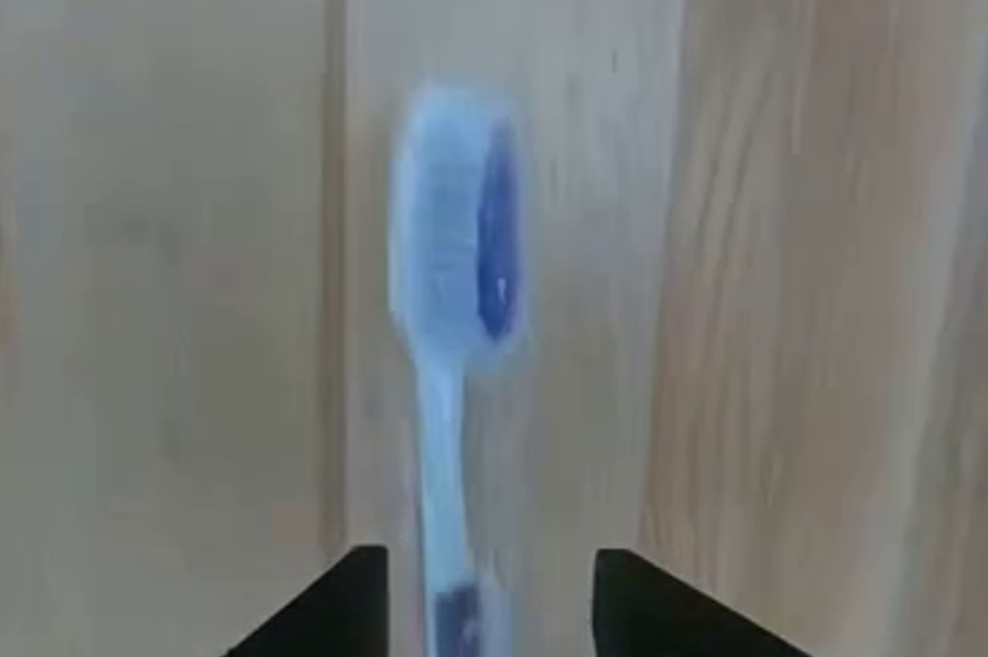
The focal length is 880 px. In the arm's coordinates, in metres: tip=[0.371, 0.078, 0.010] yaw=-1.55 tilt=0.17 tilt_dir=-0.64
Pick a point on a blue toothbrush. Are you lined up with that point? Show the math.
Blue toothbrush: at (450, 296)
Spot straight below the gripper: (466, 528)
Offset right in the image ≈ -0.004 m
Offset up in the image ≈ 0.033 m
Image right, in the arm's axes = (cos(yaw), sin(yaw)) = (cos(-1.55), sin(-1.55)) = (0.021, -1.000)
Image up, in the arm's axes = (-sin(yaw), cos(yaw)) = (1.000, 0.021)
Move = offset right × image right + offset up × image up = -0.004 × (0.021, -1.000) + 0.033 × (1.000, 0.021) = (0.033, 0.005) m
Target = tip + move = (0.371, 0.078) + (0.033, 0.005) = (0.404, 0.083) m
Length of the move = √(0.033² + 0.005²) = 0.033 m
Lined up (within 0.02 m)? 0.033 ≥ 0.02, so no
